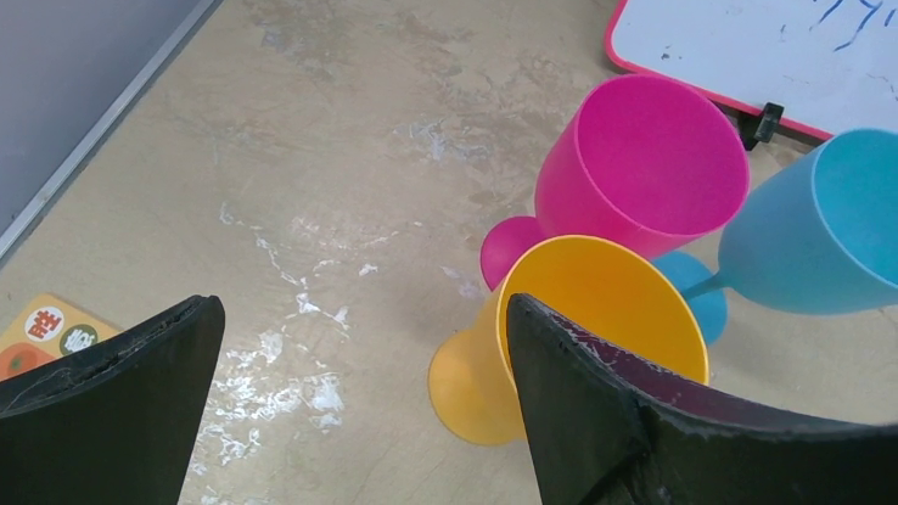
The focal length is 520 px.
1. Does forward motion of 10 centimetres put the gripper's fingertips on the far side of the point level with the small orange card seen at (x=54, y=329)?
yep
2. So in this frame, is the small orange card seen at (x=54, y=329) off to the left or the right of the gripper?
left
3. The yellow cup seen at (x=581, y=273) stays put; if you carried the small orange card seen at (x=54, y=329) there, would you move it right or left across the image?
right
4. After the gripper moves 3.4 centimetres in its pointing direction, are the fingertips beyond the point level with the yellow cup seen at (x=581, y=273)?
nope
